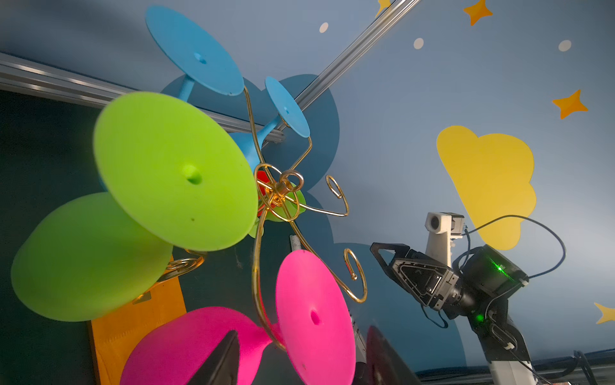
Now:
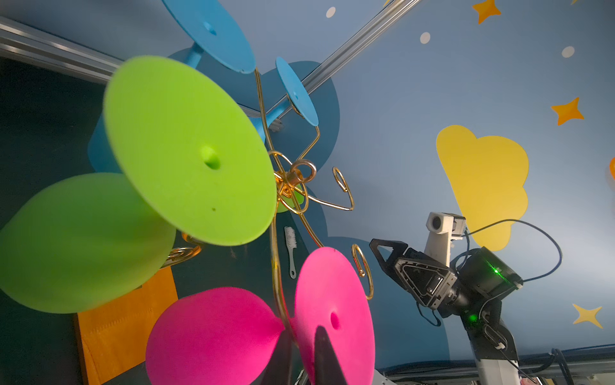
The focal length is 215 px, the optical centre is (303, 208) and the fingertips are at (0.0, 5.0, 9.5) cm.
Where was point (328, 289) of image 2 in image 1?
[305, 288]
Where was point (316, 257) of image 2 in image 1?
[290, 259]
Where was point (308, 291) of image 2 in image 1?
[286, 291]
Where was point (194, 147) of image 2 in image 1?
[176, 166]
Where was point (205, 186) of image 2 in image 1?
[186, 199]
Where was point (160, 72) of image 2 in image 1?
[147, 107]
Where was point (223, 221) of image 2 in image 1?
[201, 229]
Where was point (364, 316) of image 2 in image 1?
[342, 313]
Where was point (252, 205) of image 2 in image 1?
[230, 214]
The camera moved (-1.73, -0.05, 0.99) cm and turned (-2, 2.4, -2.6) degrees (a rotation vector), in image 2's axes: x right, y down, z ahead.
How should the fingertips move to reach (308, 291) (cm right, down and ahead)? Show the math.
Same point in image 1: (286, 291)
Lens distortion: small
With the camera's turn undone = (286, 291) rotated by (2, -2.4, 2.6) degrees = (274, 282)
Shift in x = 274 − 308 = -34 px
Pixels from centre = 274 − 303 = -29 px
Depth = (focal length × move right − pixels from centre × move ahead) ÷ shift = (215 × (-1.73) − (-29) × 0.99) ÷ (-34) = (-371.95 − (-28.71)) ÷ (-34) = -343.24 ÷ (-34) = 10.1 cm
Right of the camera ≈ 0.2 cm
Down from the camera ≈ 3.6 cm
From the fingertips = (right, down, depth) − fingertips = (0.2, 3.6, 10.1) − (0.0, 5.0, 9.5) = (0.2, -1.4, 0.6) cm
Between the fingers? maybe
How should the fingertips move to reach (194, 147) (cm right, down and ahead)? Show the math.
Same point in image 1: (176, 166)
Lens distortion: small
With the camera's turn undone = (176, 166) rotated by (2, -2.4, 2.6) degrees = (165, 151)
Shift in x = 165 − 194 = -29 px
Pixels from centre = 165 − 303 = -138 px
Depth = (focal length × move right − pixels from centre × move ahead) ÷ shift = (215 × (-1.73) − (-138) × 0.99) ÷ (-29) = (-371.95 − (-136.62)) ÷ (-29) = -235.33 ÷ (-29) = 8.1 cm
Right of the camera = (x − centre x) × depth ÷ focal length = (194 − 303) × 8.1 ÷ 215 = -4.1 cm
Down from the camera = (y − centre y) × depth ÷ focal length = (147 − 208) × 8.1 ÷ 215 = -2.3 cm
From the fingertips = (right, down, depth) − fingertips = (-4.1, -2.3, 8.1) − (0.0, 5.0, 9.5) = (-4.1, -7.3, -1.4) cm
Between the fingers? no
